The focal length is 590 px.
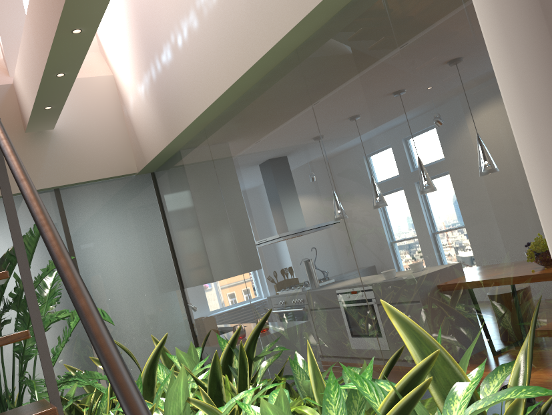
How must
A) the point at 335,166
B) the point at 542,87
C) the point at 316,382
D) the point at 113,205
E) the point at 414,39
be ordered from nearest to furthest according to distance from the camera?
the point at 542,87 < the point at 414,39 < the point at 316,382 < the point at 335,166 < the point at 113,205

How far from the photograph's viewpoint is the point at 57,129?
445 cm

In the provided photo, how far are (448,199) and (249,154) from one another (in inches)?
57.2

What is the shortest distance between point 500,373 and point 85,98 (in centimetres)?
375

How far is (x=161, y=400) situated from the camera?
341 centimetres

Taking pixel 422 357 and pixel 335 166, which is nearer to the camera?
pixel 422 357

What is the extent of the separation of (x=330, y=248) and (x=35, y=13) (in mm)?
2070

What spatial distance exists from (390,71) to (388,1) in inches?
10.0

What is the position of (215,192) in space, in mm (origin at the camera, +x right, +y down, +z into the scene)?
(-397, -100, 3851)

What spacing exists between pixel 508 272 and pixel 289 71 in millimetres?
1419

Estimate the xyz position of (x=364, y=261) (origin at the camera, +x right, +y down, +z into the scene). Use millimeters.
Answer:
(391, 240, 2640)

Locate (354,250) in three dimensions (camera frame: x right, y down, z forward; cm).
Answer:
(36, 20, 268)

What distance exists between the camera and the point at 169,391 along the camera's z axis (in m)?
2.21

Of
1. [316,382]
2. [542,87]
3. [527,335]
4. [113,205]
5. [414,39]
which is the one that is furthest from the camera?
[113,205]

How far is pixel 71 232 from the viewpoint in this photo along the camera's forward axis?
4441 mm

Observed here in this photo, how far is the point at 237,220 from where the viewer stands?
3653mm

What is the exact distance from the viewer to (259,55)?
9.08 feet

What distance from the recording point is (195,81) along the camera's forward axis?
3.43 metres

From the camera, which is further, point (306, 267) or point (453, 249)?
point (306, 267)

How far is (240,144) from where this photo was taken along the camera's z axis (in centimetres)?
342

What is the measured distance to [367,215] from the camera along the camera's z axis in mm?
2558

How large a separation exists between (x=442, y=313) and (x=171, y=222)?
9.23 ft

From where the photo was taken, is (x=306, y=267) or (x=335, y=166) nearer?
(x=335, y=166)
